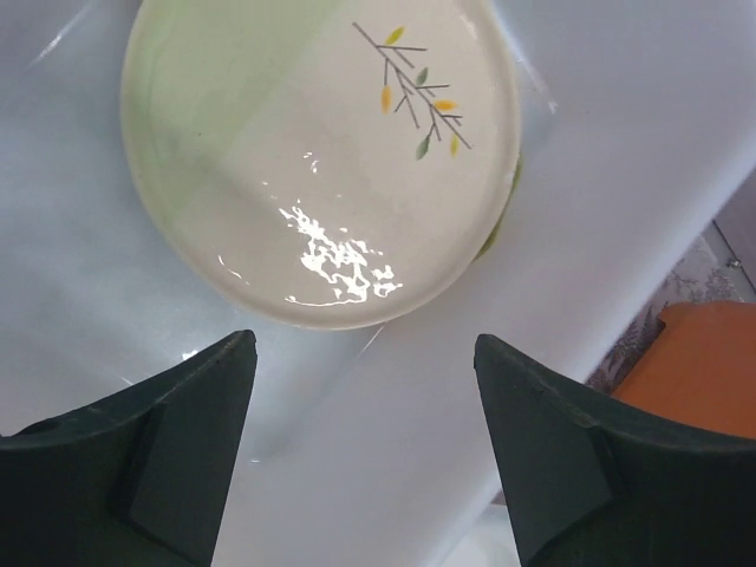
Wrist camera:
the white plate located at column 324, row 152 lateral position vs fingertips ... left 2.2cm
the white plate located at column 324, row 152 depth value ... 23.7cm
